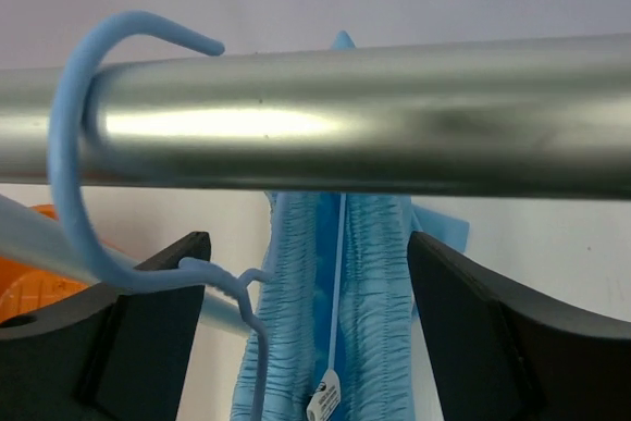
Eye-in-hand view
Estimate depth: the small white label.
Answer: Approx. 0.212 m
Tell me the sideways distance I'd have to cover to line up with the small white label.
Answer: 0.008 m right
